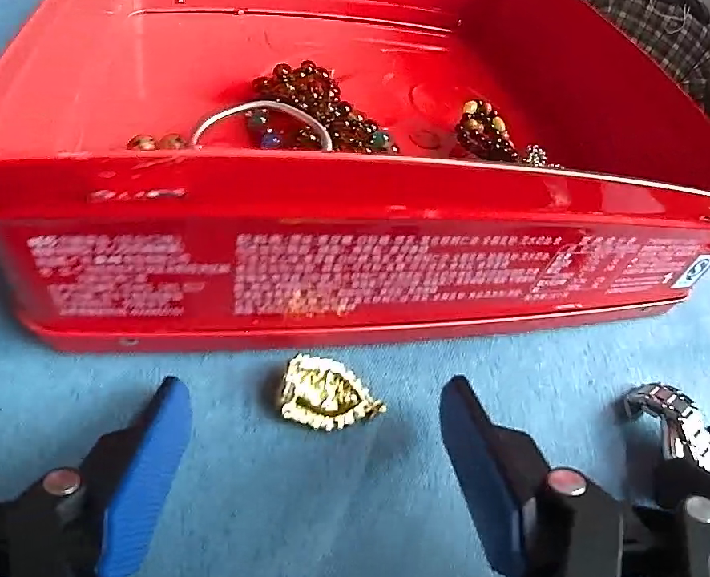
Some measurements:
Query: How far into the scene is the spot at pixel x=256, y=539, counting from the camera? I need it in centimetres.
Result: 10.4cm
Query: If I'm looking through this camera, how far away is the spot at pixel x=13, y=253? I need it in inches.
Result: 3.3in
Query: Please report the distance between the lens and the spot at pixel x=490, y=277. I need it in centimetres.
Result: 12.4cm
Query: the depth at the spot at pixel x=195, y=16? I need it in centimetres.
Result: 24.5cm
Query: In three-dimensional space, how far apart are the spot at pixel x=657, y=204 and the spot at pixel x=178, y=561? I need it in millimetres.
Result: 149mm
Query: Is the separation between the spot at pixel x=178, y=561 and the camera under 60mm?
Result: nope
